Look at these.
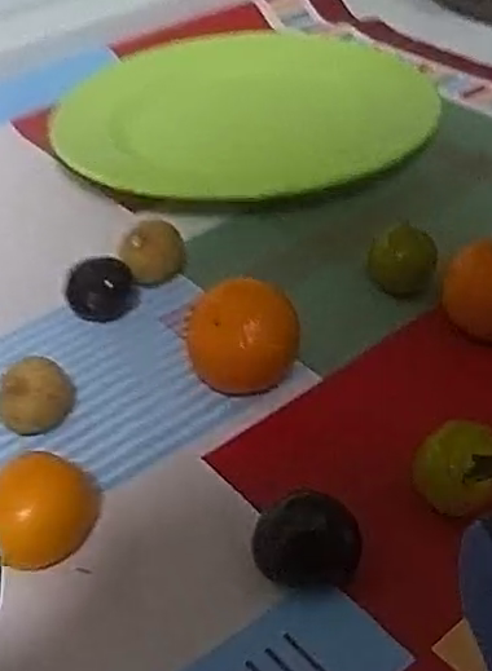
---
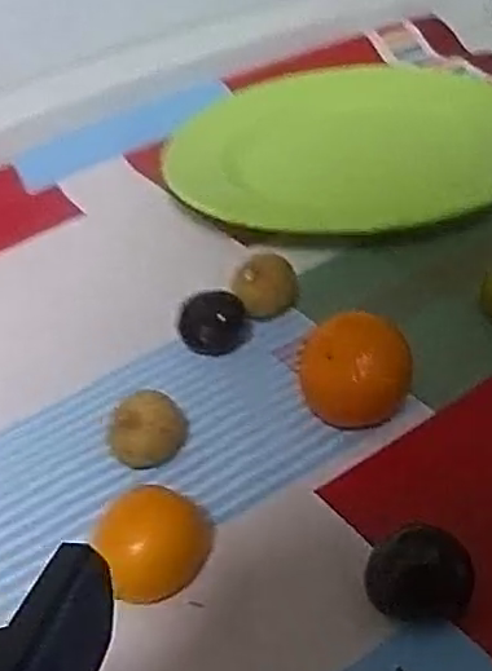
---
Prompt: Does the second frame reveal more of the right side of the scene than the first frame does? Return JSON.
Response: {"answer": "no"}

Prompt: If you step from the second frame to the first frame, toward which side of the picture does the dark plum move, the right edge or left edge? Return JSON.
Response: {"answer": "left edge"}

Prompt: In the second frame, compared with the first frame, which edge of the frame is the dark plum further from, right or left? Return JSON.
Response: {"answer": "left"}

